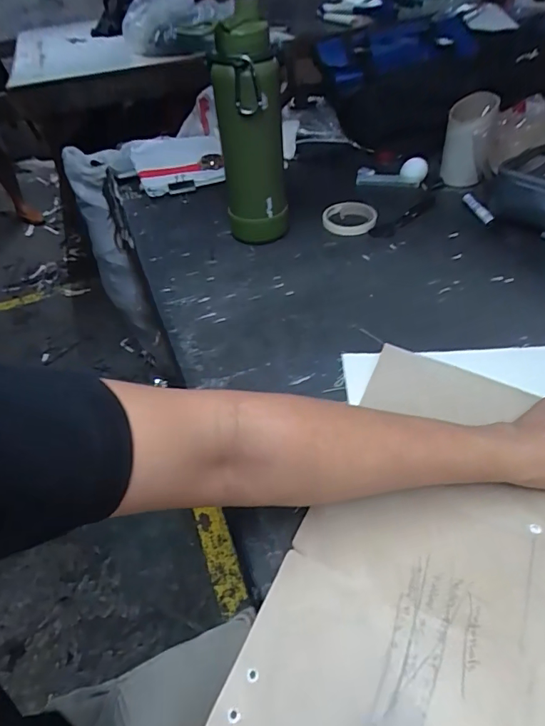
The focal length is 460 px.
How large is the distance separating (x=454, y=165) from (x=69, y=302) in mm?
2230

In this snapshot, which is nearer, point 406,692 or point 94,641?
point 406,692

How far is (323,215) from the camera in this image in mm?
754

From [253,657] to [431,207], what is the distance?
71.3cm

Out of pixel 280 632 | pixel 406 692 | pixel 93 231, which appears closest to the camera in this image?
pixel 406 692

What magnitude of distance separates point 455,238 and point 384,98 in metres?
0.405

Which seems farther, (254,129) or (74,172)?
(74,172)

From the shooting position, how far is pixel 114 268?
1282 mm

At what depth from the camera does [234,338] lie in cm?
56.8

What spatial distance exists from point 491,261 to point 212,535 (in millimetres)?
1021

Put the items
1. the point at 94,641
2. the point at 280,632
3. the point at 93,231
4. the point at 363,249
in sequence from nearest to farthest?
the point at 280,632 → the point at 363,249 → the point at 94,641 → the point at 93,231

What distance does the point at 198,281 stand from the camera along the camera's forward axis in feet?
2.183

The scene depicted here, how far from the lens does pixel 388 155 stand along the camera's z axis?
957 millimetres

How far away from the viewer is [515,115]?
0.927 m

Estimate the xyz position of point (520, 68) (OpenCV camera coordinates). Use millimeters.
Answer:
(517, -616, 950)

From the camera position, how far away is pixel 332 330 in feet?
1.837

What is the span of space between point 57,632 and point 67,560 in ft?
0.631

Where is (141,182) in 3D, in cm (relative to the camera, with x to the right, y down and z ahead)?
(-27.4, -37.7, 95.2)

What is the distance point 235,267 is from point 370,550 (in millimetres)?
465

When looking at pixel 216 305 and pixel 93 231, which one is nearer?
pixel 216 305

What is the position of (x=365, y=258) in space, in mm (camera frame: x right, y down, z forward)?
(138, -155, 676)

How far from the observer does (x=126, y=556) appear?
4.195ft

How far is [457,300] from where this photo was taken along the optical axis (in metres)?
0.594
